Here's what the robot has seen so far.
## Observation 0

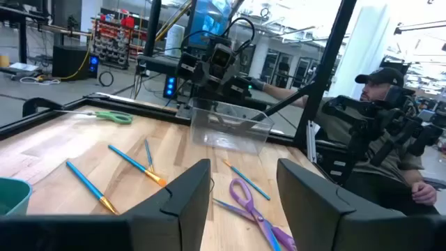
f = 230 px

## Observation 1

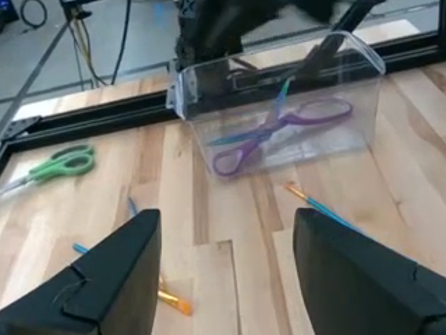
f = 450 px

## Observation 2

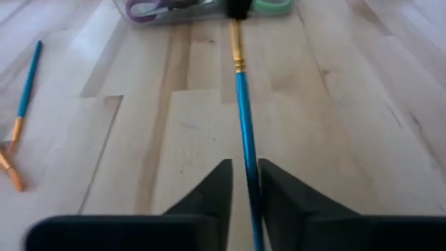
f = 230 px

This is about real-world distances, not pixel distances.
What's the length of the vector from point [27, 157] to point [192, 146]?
Around 0.13 m, point to point.
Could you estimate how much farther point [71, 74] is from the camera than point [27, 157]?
My estimate is 0.06 m.
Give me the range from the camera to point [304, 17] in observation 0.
4.27 m from the camera.
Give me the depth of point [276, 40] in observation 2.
Maybe 0.24 m.
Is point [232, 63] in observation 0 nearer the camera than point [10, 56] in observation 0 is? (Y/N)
Y.
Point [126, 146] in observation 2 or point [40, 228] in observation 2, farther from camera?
Farther: point [126, 146] in observation 2
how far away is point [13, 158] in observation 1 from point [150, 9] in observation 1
It comes to 3.58 m.
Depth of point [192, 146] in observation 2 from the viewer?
Its depth is about 0.16 m.
